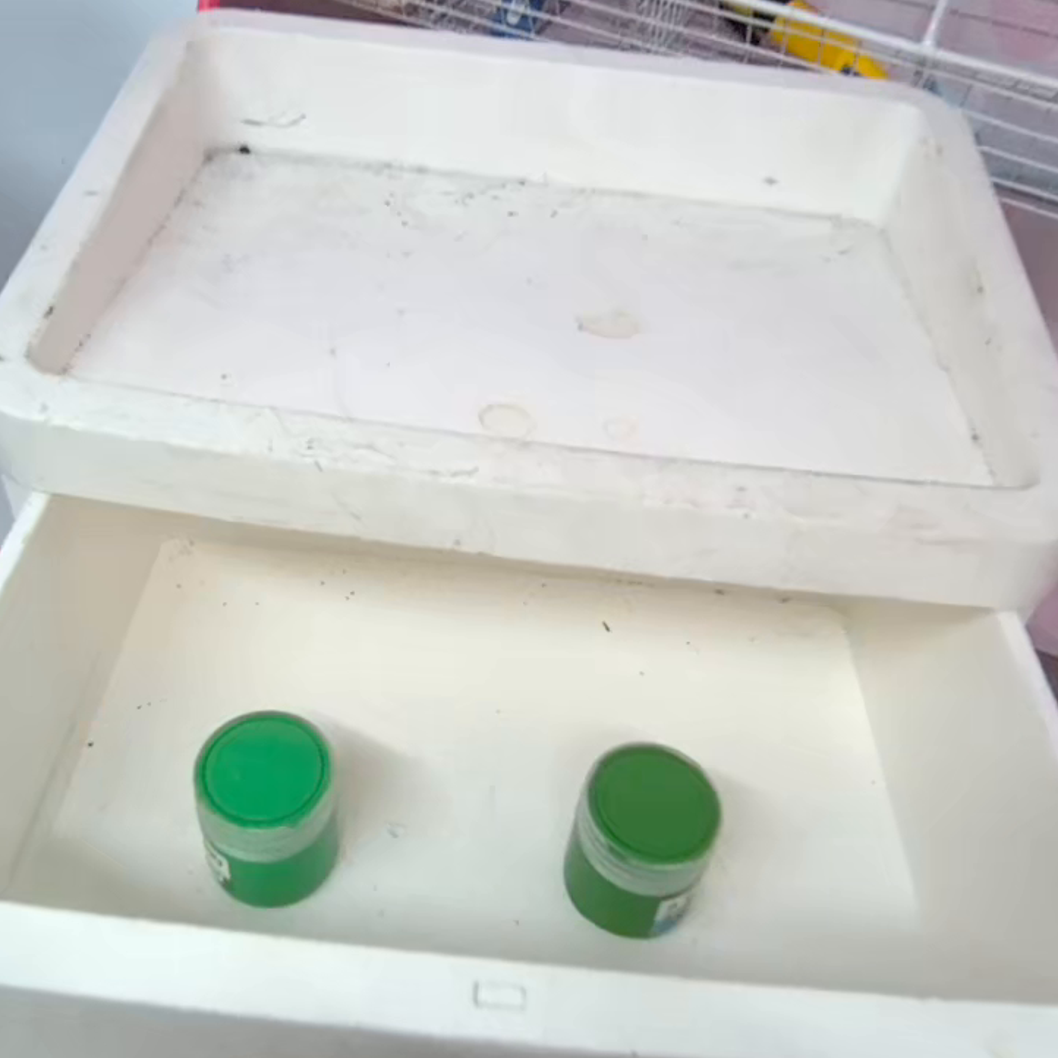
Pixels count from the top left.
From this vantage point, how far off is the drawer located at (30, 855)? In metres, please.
0.243m
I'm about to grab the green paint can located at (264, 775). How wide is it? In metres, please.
0.031m
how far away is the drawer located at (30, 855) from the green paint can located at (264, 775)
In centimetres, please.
6.4cm
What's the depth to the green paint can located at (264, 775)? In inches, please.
9.1in
